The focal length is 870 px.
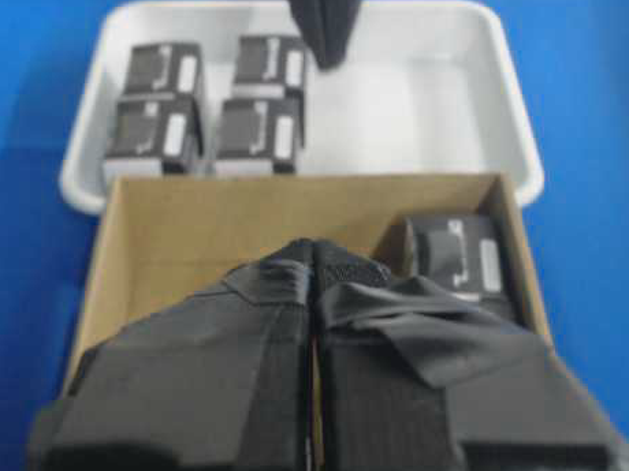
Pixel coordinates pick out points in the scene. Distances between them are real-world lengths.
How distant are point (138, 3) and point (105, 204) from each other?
222mm

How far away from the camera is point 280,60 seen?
56.4 cm

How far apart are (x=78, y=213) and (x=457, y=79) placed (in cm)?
29.3

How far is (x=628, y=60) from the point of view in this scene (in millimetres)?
661

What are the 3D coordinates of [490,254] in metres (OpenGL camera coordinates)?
(0.094, -0.010, -0.464)

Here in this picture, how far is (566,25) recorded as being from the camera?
700 mm

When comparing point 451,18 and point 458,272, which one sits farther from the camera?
point 451,18

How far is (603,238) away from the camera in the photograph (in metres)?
0.545

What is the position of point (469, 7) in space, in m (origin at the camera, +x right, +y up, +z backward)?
(0.117, 0.172, -0.646)

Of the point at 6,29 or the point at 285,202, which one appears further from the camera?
the point at 6,29

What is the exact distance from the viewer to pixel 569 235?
54.6cm

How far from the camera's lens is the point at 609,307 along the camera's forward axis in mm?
507

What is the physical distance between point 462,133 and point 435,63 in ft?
0.265

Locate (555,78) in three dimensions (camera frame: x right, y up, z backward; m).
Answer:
(0.184, 0.120, -0.654)

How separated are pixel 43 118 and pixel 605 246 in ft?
1.284

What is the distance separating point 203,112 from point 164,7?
11.0 centimetres

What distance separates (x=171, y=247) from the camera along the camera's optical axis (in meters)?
0.520

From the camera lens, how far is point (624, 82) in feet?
2.123

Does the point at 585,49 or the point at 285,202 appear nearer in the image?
the point at 285,202

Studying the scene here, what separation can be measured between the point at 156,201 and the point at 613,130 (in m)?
0.331

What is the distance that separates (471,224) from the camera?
0.478 m
